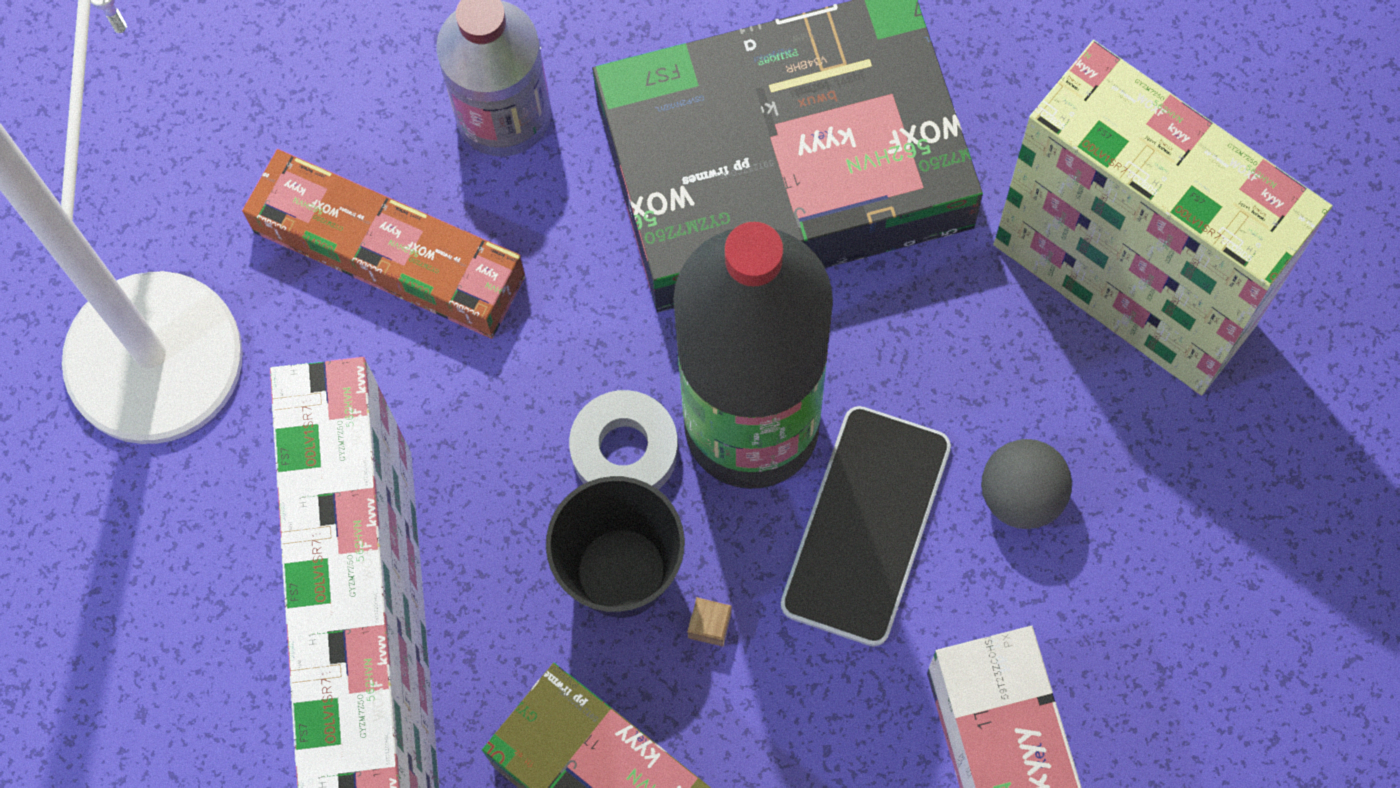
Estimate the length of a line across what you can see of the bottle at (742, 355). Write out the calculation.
Physical span ~ 8.3 cm
Edges: (678, 355), (827, 355)
Apparent span = 827 - 678 = 149 px
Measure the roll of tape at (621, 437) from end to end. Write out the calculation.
Physical span ~ 6.8 cm
Edges: (570, 433), (677, 442)
Apparent span = sqrt((677 - 570)**2 + (442 - 433)**2) = 107 px
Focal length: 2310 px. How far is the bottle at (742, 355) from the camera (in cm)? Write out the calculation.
Depth = focal length * physical span / apparent span = 2310 * 8.3 / 149 = 128.7 cm
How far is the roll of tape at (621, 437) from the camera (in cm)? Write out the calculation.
Depth = focal length * physical span / apparent span = 2310 * 6.8 / 107 = 146.8 cm
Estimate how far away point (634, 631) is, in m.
1.454
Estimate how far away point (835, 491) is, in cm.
147.1
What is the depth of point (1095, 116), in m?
1.334
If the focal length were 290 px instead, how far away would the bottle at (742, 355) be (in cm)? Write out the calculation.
Depth = focal length * physical span / apparent span = 290 * 8.3 / 149 = 16.2 cm
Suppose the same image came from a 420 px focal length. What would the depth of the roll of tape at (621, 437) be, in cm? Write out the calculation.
Depth = focal length * physical span / apparent span = 420 * 6.8 / 107 = 26.7 cm
